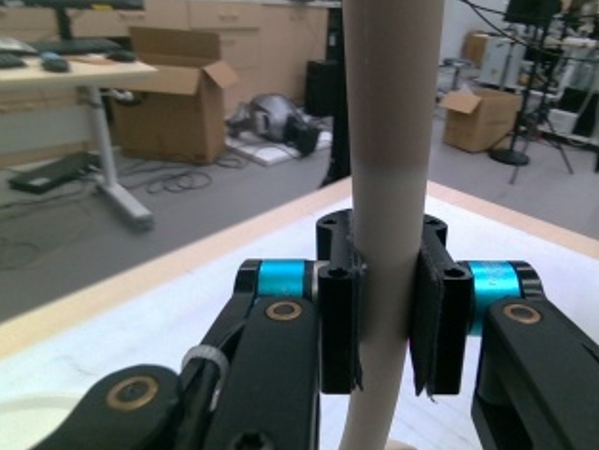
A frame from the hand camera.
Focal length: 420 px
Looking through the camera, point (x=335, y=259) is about 0.3 ft away.
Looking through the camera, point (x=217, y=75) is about 7.4 ft away.
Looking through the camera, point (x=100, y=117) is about 6.0 ft away.
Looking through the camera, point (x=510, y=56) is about 11.4 ft away.
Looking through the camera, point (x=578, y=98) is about 10.1 ft away.
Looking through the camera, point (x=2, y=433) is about 1.0 ft away.
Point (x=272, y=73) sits 10.7 ft from the camera.
